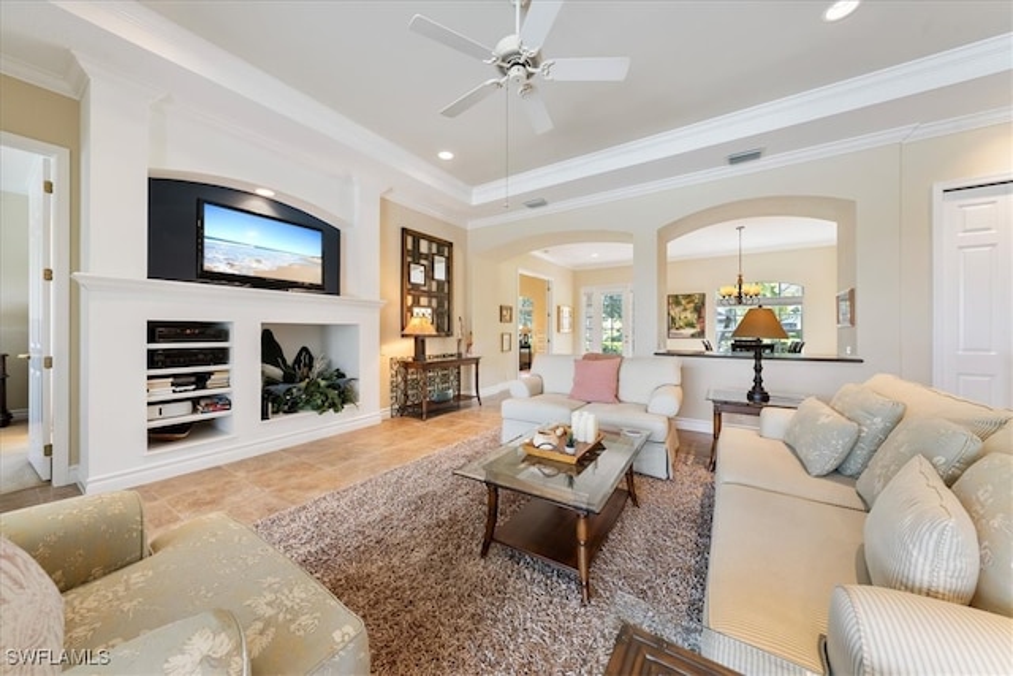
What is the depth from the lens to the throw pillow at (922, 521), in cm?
84.8
